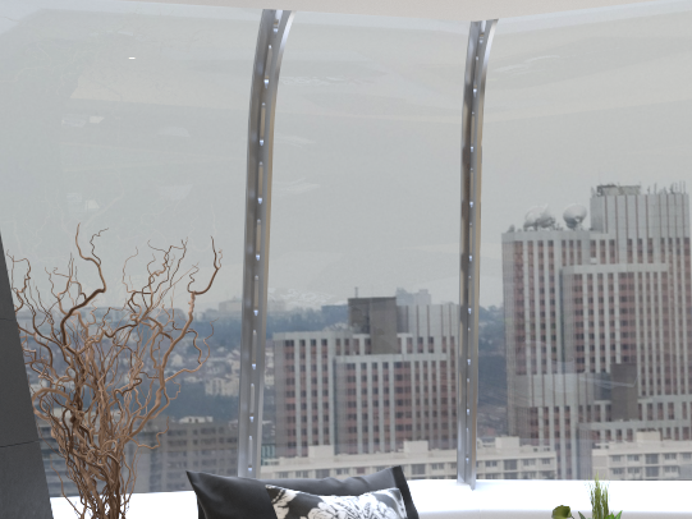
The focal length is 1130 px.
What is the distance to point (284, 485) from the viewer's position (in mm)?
4639

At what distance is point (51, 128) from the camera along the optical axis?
5.70m

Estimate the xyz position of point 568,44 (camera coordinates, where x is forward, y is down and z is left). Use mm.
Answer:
(5852, -1097, -1137)

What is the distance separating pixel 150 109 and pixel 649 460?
332cm

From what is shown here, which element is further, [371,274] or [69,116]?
[371,274]

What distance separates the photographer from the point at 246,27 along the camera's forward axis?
564 cm

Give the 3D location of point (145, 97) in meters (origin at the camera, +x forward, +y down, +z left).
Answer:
(5.76, -0.81, 1.00)

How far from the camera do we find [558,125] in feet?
20.0

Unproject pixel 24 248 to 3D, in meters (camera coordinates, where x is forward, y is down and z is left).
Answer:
(5.77, -0.05, 1.62)

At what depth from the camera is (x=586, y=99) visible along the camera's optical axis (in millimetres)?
5995

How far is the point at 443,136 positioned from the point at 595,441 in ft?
6.31

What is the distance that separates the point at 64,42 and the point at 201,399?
6.48ft

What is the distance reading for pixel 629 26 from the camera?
571cm

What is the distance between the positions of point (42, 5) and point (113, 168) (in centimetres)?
86

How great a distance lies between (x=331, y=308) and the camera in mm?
6228

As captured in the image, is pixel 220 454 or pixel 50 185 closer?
pixel 50 185

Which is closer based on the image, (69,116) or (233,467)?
(69,116)

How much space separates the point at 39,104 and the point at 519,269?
2.68m

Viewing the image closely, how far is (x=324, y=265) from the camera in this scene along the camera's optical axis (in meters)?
6.17

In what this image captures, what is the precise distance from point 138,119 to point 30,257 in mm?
889

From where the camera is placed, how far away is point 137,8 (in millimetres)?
5456
